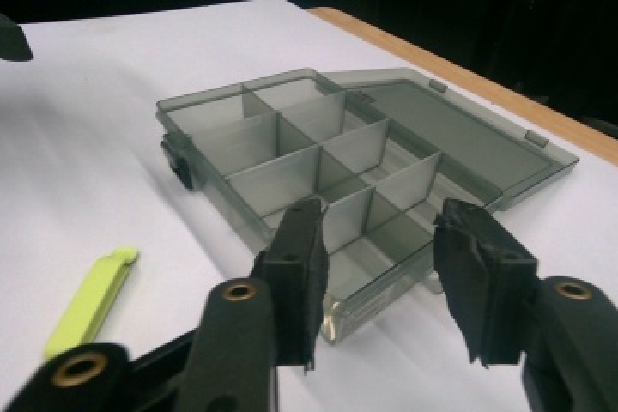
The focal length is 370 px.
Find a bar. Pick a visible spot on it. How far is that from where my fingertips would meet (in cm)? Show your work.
Where the fingertips would meet: pixel (378, 234), depth ≈ 11.2 cm
Bar: pixel (90, 301), depth ≈ 17.4 cm
Forward = object depth - fingertip depth = 17.4 - 11.2 = 6.2 cm
Right of the fingertips ≈ -13.1 cm
Down from the fingertips ≈ 3.6 cm
Distance = sqrt(forward^2 + right^2 + down^2) = sqrt(6.2^2 + (-13.1)^2 + 3.6^2) = 14.9 cm
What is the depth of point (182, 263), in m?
0.208
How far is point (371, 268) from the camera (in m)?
0.219
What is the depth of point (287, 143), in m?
0.263
